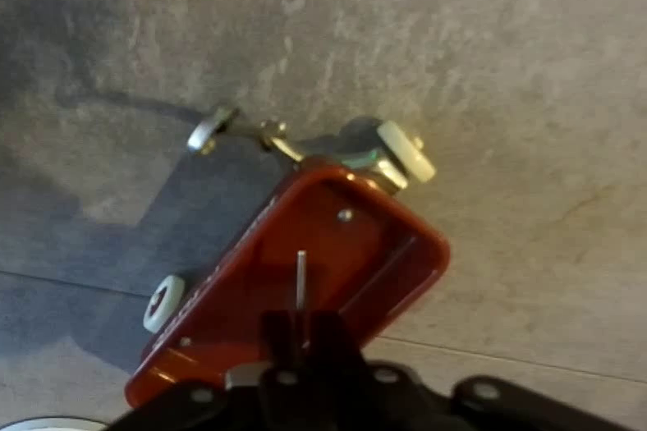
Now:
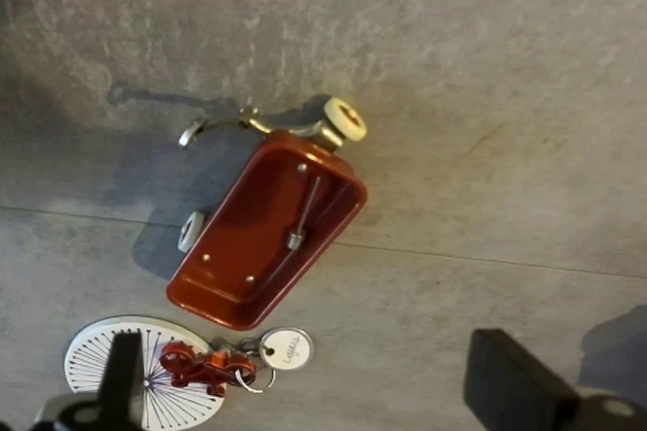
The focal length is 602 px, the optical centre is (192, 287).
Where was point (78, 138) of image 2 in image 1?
[12, 157]
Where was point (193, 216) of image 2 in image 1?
[168, 282]
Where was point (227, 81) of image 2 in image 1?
[244, 91]
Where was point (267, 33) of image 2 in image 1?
[312, 23]
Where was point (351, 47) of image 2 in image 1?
[429, 56]
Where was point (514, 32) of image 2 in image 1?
out of view
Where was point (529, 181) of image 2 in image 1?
[628, 265]
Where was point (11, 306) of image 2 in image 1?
out of view
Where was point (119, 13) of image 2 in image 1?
out of view
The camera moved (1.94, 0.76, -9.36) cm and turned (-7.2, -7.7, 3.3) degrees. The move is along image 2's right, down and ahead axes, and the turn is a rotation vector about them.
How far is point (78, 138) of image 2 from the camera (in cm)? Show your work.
In image 1: (12, 157)
Lens distortion: small
Without the rotation = (12, 157) rotated by (7.2, 7.7, -3.3) degrees = (83, 89)
Parallax in y = 89 - 138 = -49 px
Pixels from centre = 89 - 287 = -198 px
Depth = (focal length × move down - pixels from centre × move ahead) / parallax = (602 × 0.76 - (-198) × (-9.36)) / (-49) = (457.52 - 1853.28) / (-49) = -1395.76 / (-49) = 28.5 cm
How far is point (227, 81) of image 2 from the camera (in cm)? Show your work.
In image 1: (244, 91)
Lens distortion: small
Without the rotation = (244, 91) rotated by (7.2, 7.7, -3.3) degrees = (317, -7)
Parallax in x = 317 - 227 = 90 px
Pixels from centre = 317 - 192 = 125 px
Depth = (focal length × move right - pixels from centre × move ahead) / parallax = (602 × 1.94 - 125 × (-9.36)) / 90 = (1167.88 - (-1170)) / 90 = 2337.88 / 90 = 26.0 cm
